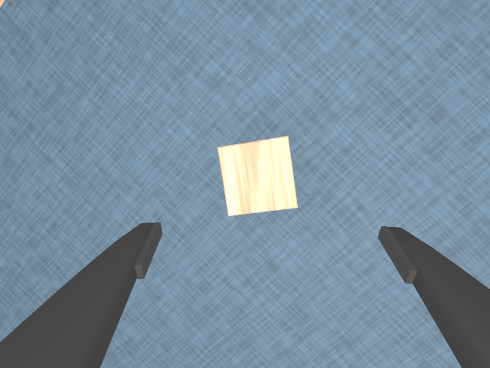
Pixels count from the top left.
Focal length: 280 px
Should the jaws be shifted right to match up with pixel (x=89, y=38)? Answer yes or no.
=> No
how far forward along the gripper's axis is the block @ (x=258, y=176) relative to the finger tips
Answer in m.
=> ~0.041 meters
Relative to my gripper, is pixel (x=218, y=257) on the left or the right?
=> Left
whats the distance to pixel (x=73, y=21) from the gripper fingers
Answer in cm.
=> ~19.7 centimeters
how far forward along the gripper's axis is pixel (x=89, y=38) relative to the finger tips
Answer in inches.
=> ~4.9 inches
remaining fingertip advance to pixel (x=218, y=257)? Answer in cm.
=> ~5.5 centimeters
